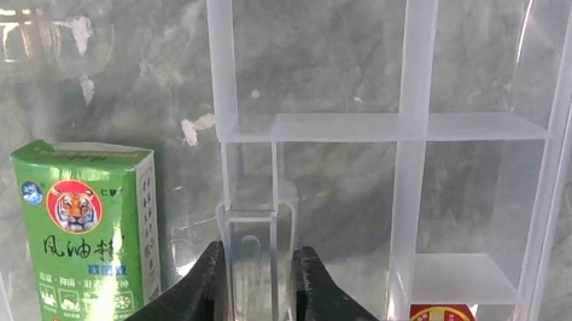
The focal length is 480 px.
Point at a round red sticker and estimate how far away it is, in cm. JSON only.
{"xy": [74, 205], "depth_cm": 12.6}
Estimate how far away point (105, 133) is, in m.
0.143
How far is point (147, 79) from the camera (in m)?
0.136
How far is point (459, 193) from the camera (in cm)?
14.4
